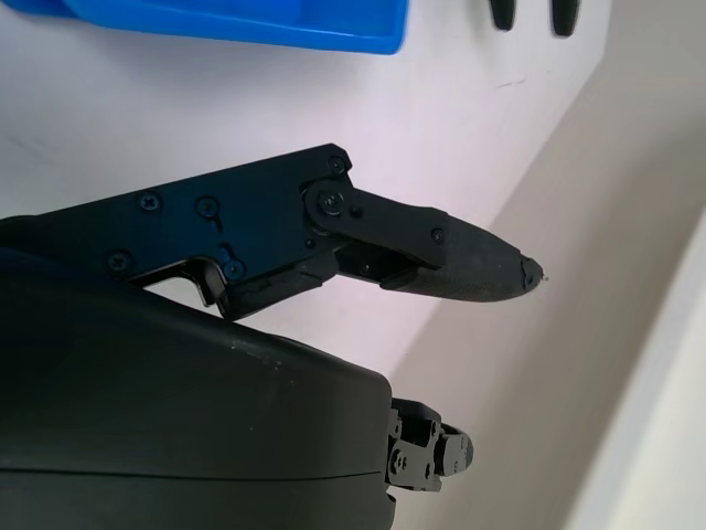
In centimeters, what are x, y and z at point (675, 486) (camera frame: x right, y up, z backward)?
(42.5, -29.8, -58.3)

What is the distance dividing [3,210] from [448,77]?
1.191 feet

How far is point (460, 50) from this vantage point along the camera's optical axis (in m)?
0.409

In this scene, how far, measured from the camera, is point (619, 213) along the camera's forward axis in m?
0.703

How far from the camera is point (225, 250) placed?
0.076m

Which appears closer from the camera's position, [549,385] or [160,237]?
[160,237]

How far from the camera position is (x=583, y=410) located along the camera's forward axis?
64.6 cm

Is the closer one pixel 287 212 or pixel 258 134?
pixel 287 212

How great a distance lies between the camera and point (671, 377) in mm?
584

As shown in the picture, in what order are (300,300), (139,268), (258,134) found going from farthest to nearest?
(300,300) → (258,134) → (139,268)

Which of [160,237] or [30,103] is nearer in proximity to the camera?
[160,237]

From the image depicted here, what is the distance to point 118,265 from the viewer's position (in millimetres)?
68

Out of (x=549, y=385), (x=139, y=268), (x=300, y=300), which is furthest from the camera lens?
(x=549, y=385)

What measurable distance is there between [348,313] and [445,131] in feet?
0.688

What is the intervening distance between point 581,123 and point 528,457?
0.550 m

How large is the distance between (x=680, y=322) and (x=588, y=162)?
0.940 ft

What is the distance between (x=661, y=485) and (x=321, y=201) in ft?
2.345

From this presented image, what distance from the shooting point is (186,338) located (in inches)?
2.37

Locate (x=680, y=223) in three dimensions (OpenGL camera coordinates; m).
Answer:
(0.513, 0.069, -0.693)

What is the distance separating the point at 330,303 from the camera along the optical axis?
1.310 ft

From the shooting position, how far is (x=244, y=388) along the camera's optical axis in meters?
0.065

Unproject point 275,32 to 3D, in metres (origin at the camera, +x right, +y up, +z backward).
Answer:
(-0.035, 0.093, -0.172)
